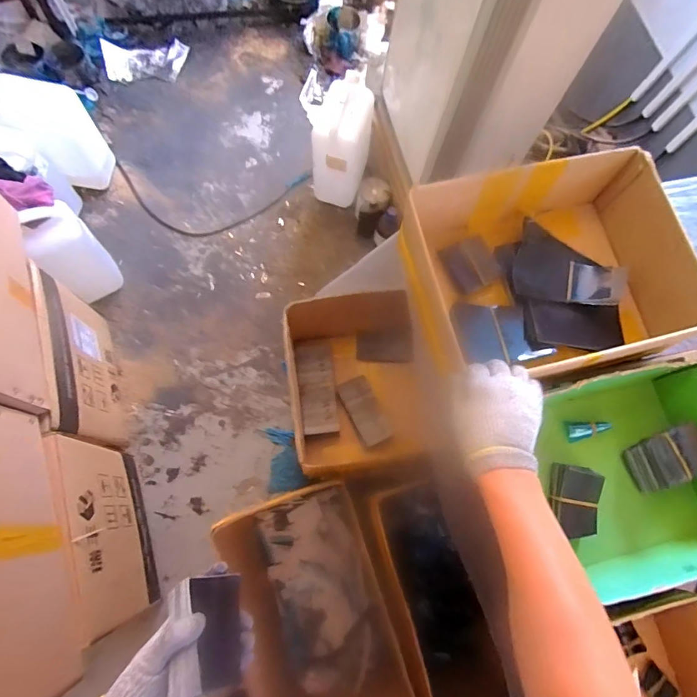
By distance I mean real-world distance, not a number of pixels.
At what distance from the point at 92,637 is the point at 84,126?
59.45 inches

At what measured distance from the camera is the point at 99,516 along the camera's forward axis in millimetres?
918

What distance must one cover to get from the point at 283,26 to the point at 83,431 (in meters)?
1.839

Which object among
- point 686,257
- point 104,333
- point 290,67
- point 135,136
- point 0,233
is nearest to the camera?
point 686,257

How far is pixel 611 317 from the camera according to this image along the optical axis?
2.045ft

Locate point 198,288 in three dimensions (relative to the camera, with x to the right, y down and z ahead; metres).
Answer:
(-0.504, -0.191, 1.452)

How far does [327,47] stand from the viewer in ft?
6.230

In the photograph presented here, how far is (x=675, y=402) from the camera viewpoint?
1.885 ft

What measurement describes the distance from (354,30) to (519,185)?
1697 mm

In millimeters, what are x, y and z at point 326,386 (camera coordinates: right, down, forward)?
(-49, 95, 967)

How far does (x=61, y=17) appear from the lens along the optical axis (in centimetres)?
175.0

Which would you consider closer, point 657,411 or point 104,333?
point 657,411

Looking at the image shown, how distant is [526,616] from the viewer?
1.049 ft

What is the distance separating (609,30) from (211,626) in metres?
1.982

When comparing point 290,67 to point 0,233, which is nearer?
point 0,233

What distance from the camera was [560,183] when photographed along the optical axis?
2.078ft

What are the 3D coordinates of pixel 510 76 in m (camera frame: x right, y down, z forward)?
(0.378, -0.621, 1.023)

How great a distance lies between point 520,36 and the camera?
37.73 inches

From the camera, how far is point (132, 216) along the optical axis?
1.532m

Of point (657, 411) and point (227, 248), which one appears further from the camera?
point (227, 248)

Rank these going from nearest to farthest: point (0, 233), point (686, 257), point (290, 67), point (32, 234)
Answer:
1. point (686, 257)
2. point (0, 233)
3. point (32, 234)
4. point (290, 67)

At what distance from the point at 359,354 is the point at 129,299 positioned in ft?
2.866

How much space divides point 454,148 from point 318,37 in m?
1.131
